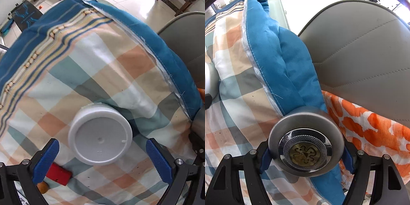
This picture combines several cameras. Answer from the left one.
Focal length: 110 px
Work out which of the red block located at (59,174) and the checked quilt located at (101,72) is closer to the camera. checked quilt
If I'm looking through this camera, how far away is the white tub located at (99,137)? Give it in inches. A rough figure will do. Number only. 4
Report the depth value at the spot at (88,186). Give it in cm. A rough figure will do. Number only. 14
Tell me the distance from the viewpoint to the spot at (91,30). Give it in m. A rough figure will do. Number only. 0.09
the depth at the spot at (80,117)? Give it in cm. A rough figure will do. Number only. 9
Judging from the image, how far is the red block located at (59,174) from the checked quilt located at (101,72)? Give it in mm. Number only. 155
